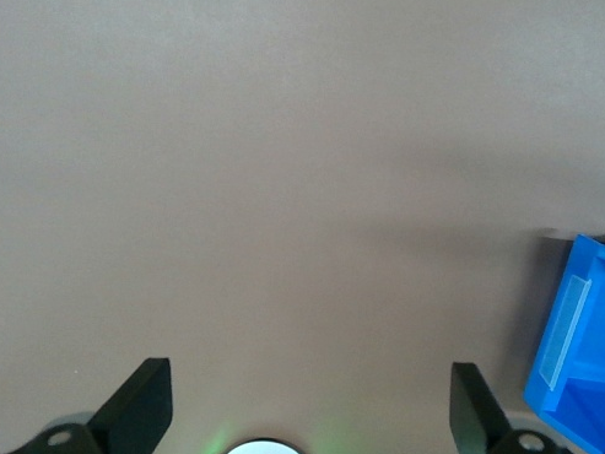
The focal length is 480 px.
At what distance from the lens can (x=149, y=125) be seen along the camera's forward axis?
576mm

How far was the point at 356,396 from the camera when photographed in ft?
2.177

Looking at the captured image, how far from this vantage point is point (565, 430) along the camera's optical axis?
56.5cm

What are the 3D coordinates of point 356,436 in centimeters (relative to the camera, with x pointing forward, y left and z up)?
(68.3, -7.8, -29.9)

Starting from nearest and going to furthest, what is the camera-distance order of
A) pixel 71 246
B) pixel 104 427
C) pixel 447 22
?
1. pixel 104 427
2. pixel 447 22
3. pixel 71 246

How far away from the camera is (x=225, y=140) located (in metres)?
0.574

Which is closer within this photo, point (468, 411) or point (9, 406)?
point (468, 411)

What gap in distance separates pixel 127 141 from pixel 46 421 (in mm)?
429

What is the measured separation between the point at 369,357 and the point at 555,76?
0.422m

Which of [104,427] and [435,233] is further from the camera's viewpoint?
[435,233]

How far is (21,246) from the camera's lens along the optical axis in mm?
635

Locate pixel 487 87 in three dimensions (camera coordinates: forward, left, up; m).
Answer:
(0.531, -0.215, 0.162)

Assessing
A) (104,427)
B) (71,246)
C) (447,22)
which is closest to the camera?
(104,427)

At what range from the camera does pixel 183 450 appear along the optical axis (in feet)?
2.338

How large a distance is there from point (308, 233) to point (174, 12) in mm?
297

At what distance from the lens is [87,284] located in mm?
646

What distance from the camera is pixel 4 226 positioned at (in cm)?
62.9

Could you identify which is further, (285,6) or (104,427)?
(285,6)

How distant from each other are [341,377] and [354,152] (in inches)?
12.15

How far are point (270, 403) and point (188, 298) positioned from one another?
18.9 centimetres

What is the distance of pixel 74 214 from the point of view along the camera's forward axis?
0.618 metres

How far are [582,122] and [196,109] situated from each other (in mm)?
457

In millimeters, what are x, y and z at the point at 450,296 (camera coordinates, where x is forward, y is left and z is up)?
(607, -193, -90)
